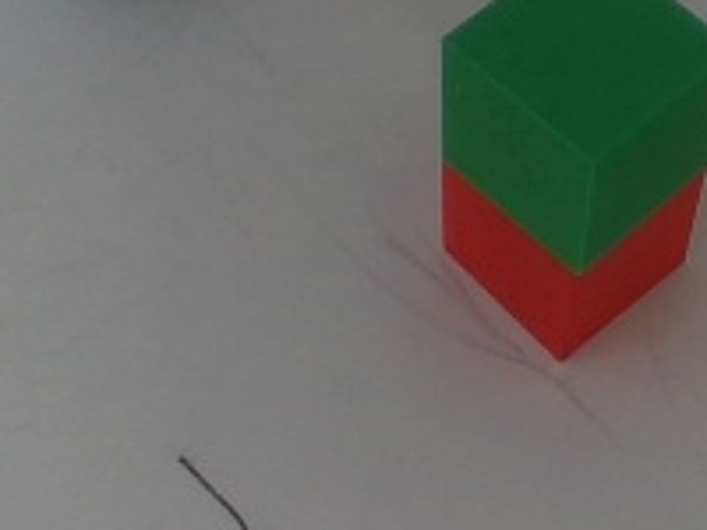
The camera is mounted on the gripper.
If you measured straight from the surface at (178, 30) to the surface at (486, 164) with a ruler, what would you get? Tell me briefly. It comes to 14.1 cm.
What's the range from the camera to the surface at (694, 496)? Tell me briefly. Somewhere near 41.7 cm.
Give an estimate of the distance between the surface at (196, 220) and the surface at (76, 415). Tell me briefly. Close to 6.5 cm.
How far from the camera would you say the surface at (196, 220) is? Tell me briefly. 46.5 cm, roughly.
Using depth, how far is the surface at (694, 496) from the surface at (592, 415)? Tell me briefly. Best guess: 3.5 cm.
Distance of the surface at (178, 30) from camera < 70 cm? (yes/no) Yes.
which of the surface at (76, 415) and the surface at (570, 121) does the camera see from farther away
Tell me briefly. The surface at (76, 415) is farther.
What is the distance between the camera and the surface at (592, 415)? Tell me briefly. Looks like 42.9 cm.
